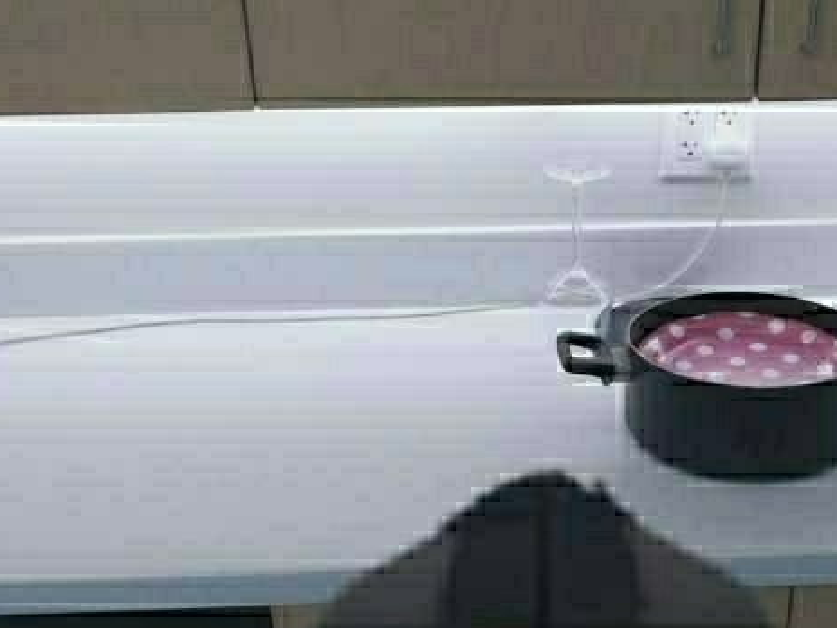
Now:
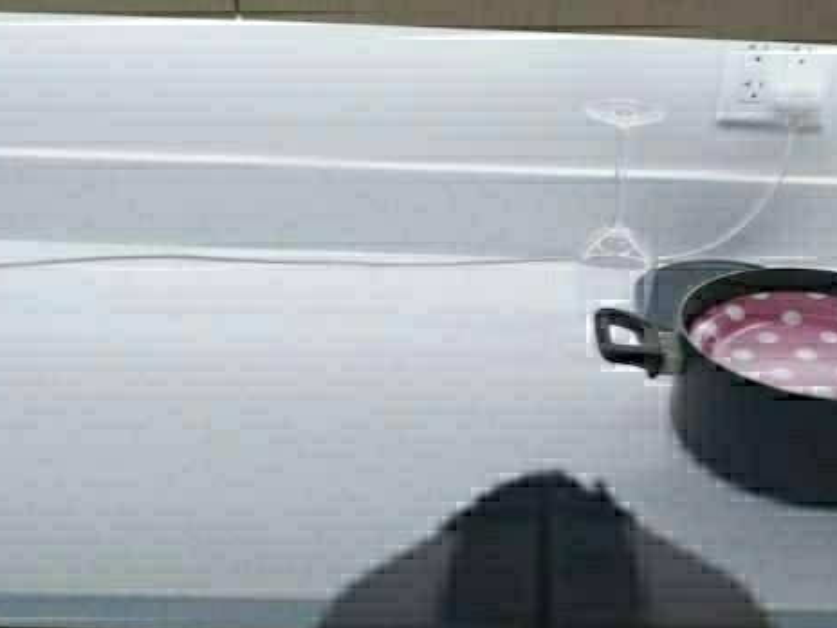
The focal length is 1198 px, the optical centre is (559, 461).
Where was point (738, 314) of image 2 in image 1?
[680, 333]
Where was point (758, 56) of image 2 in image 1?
[692, 120]
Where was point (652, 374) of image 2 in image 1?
[606, 382]
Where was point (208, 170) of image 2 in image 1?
[221, 243]
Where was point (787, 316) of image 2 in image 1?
[721, 332]
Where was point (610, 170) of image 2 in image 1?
[568, 225]
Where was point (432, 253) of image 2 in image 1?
[418, 305]
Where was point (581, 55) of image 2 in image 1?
[538, 127]
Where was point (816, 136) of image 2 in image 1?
[745, 186]
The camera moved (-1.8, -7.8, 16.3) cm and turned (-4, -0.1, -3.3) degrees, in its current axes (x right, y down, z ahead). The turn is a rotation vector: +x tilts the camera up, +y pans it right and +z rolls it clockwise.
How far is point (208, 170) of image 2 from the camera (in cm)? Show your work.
Match in image 1: (221, 243)
Lens distortion: small
Corrected for the turn = (221, 243) rotated by (4, 0.1, 3.3) degrees = (234, 136)
Disparity in y = 136 − 170 = -34 px
Pixels from centre = 136 − 461 = -325 px
Depth = (focal length × move down − pixels from centre × move ahead) ÷ disparity = (1198 × (-7.8) − (-325) × 16.3) ÷ (-34) = (-9344.4 − (-5297.5)) ÷ (-34) = -4046.9 ÷ (-34) = 119.0 cm
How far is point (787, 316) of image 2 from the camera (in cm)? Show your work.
Match in image 1: (721, 332)
Lens distortion: small
Corrected for the turn = (721, 332) rotated by (4, 0.1, 3.3) degrees = (734, 256)
Disparity in y = 256 − 316 = -60 px
Pixels from centre = 256 − 461 = -205 px
Depth = (focal length × move down − pixels from centre × move ahead) ÷ disparity = (1198 × (-7.8) − (-205) × 16.3) ÷ (-60) = (-9344.4 − (-3341.5)) ÷ (-60) = -6002.9 ÷ (-60) = 100.0 cm
